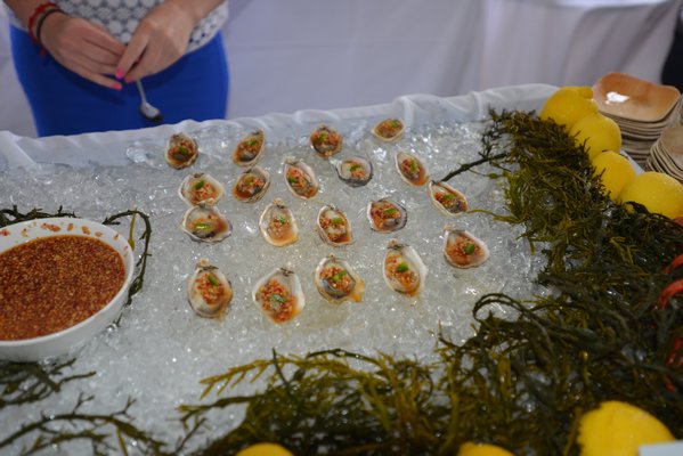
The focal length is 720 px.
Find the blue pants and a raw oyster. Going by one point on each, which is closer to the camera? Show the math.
Blue pants: pixel (122, 106), depth ≈ 119.0 cm
Raw oyster: pixel (209, 291), depth ≈ 85.8 cm
Compare the depths: 85.8 < 119.0
Closer to the camera: raw oyster
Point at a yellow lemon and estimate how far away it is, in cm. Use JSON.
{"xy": [569, 105], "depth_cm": 108.8}
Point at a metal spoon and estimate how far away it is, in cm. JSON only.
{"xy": [147, 106], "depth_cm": 115.8}
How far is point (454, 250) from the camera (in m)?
0.929
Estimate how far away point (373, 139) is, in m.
1.093
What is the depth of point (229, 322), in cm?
84.7
